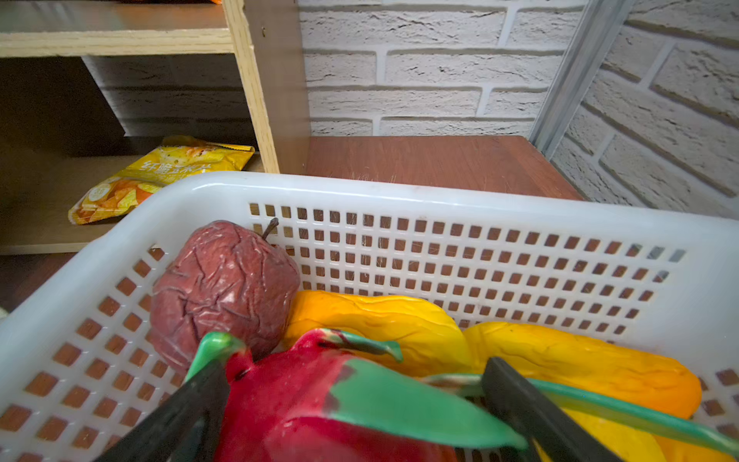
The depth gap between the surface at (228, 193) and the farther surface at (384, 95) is 26 cm.
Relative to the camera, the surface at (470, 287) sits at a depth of 17 cm.
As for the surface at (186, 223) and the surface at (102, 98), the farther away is the surface at (102, 98).
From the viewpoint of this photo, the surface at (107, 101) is 41 cm away.
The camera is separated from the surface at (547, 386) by 12 cm.
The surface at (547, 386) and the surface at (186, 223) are 20 cm apart.
